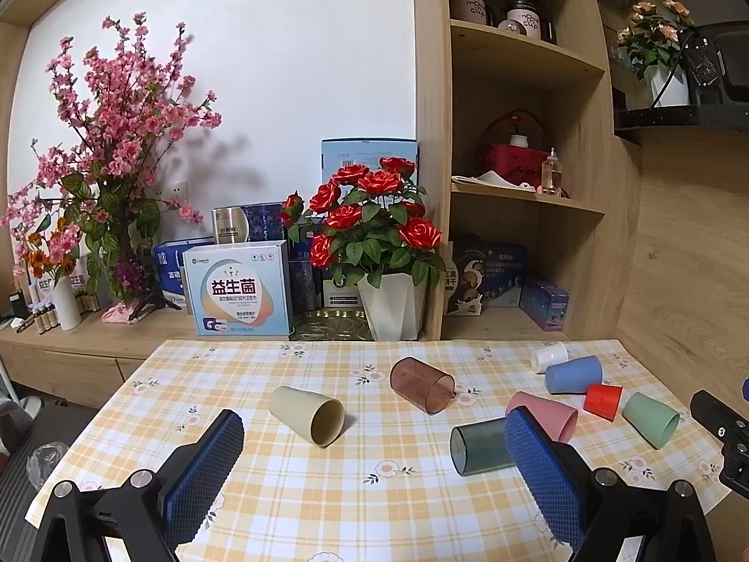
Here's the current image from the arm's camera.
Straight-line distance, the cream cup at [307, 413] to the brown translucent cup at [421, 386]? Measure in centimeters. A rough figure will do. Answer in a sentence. Measured in 3D, the distance from the cream cup at [307, 413] to the brown translucent cup at [421, 386] is 18 centimetres.
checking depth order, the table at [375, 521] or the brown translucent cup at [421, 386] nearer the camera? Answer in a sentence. Comparing the table and the brown translucent cup at [421, 386], the smaller distance from the camera belongs to the table.
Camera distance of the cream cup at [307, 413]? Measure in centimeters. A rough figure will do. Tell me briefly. The cream cup at [307, 413] sits 42 centimetres from the camera.
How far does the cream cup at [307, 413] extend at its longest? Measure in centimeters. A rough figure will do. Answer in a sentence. The real-world length of the cream cup at [307, 413] comes to approximately 12 centimetres.
